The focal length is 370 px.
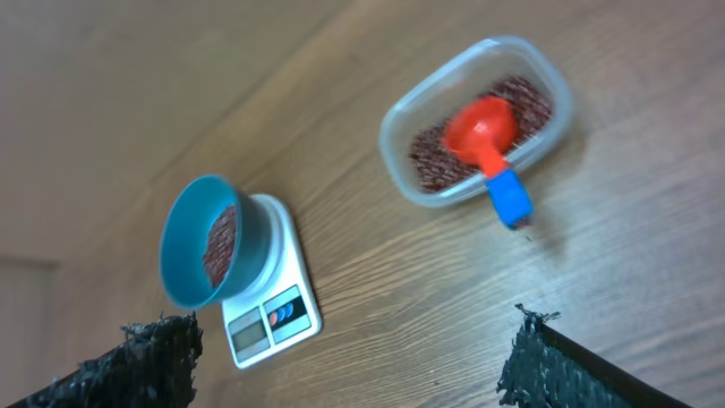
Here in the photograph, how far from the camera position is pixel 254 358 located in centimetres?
47.6

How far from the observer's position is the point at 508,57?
329 mm

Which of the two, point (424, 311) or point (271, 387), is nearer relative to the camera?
point (424, 311)

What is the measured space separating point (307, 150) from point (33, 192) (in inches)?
23.65

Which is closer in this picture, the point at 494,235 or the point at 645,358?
the point at 645,358

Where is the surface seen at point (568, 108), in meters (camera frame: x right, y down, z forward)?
(0.158, -0.071, 0.277)

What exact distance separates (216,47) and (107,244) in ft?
1.847

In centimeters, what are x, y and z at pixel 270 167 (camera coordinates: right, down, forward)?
(-13.8, -5.4, 56.7)

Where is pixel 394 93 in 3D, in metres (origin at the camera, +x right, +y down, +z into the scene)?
(0.044, -0.137, 0.463)

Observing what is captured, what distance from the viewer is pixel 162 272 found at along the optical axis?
0.484 meters

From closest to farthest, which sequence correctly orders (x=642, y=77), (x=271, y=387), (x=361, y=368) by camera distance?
(x=642, y=77)
(x=361, y=368)
(x=271, y=387)

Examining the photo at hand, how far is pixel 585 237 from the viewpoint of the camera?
1.023ft

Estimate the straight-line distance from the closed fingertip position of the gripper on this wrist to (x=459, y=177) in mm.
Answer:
282

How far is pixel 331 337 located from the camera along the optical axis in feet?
1.422

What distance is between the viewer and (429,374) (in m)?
0.359

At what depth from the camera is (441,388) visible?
35.0 centimetres

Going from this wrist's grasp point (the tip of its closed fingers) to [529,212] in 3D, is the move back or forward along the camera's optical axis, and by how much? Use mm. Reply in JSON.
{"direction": "forward", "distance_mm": 151}

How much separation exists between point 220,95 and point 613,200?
0.594m

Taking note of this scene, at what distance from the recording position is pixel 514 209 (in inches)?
9.96

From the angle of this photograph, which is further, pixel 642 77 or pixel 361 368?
pixel 361 368

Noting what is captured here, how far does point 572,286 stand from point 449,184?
5.37 inches

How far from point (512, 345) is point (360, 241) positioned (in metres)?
0.195

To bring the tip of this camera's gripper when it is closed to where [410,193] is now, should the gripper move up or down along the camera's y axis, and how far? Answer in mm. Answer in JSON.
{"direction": "up", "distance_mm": 43}

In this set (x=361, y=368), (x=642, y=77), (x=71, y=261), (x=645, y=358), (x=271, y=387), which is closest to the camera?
(x=645, y=358)

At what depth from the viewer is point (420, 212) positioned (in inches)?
15.95

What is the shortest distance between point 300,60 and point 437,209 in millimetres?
349

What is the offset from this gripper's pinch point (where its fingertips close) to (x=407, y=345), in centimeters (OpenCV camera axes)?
(4.9, 11.2, 28.4)
